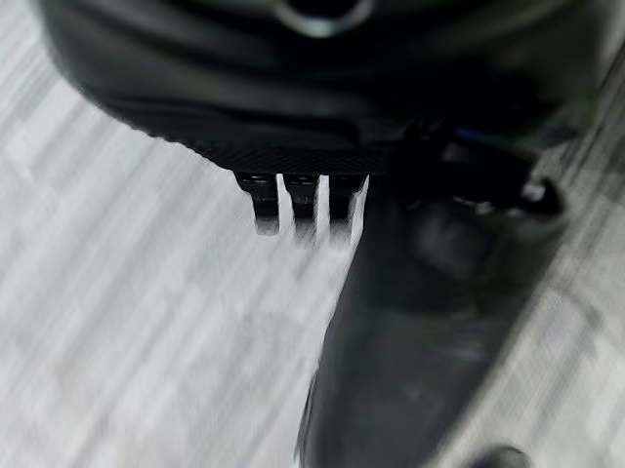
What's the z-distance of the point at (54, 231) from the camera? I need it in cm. Roughly 63.8 cm.
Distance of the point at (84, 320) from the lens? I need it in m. It's 0.603 m away.
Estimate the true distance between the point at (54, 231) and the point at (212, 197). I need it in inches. 13.7 in or so.
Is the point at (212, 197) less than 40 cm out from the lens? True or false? False
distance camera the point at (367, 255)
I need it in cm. It's 15.1 cm away.
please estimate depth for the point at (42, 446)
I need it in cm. Maybe 56.3 cm.
